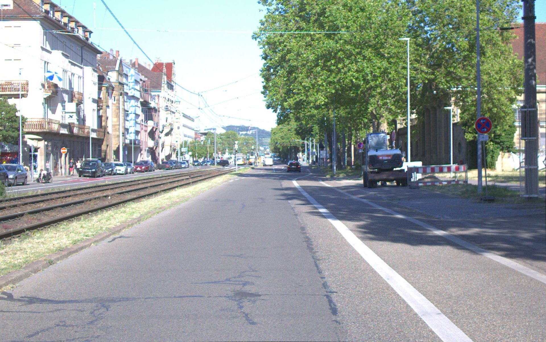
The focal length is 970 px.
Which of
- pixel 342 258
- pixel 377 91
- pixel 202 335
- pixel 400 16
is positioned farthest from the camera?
pixel 377 91

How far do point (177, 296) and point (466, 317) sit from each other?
3149mm

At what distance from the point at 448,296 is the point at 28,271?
5197 millimetres

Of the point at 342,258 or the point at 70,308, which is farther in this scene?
the point at 342,258

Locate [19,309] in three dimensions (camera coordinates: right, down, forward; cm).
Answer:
(-253, 141, 979)

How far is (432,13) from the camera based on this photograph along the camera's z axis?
6538cm

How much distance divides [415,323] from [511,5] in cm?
6417

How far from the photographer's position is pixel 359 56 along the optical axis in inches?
2440

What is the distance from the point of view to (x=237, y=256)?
50.4 feet

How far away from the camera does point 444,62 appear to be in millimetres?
64150

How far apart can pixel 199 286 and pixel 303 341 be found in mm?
3657

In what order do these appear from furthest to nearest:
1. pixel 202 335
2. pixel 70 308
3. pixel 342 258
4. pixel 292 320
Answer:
pixel 342 258
pixel 70 308
pixel 292 320
pixel 202 335

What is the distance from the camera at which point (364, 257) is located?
15237 millimetres

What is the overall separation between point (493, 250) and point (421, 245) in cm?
130

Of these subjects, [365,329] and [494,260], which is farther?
[494,260]

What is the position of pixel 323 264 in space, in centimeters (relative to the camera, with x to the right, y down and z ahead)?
(77, 141, 1436)

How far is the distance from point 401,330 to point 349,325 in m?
0.47

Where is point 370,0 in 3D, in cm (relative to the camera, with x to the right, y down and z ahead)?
(635, -1051, 6205)

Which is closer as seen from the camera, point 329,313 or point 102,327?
point 102,327

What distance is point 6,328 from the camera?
8.62 m

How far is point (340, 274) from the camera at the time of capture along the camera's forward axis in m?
13.0

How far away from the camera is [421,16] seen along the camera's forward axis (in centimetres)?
7216

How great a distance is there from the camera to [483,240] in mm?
18986
